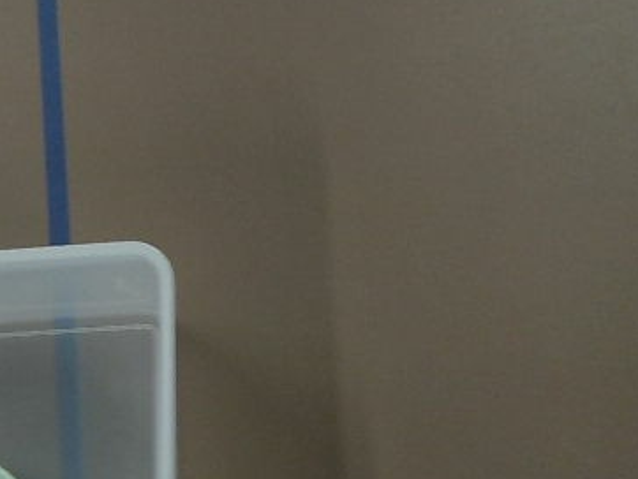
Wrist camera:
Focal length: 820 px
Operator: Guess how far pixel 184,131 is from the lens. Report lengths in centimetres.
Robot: The camera is 39.7 centimetres from pixel 184,131.
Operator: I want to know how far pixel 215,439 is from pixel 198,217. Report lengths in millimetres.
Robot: 104 millimetres
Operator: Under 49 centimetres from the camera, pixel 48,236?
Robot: Yes
